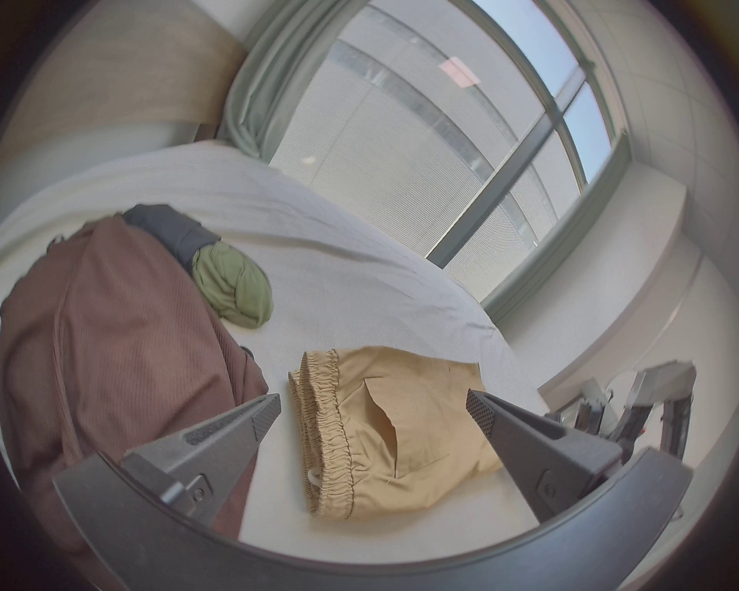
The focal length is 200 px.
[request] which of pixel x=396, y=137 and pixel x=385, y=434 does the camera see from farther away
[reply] pixel x=396, y=137
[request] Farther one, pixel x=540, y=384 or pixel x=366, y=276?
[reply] pixel x=540, y=384
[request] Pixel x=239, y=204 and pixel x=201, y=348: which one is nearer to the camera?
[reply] pixel x=201, y=348
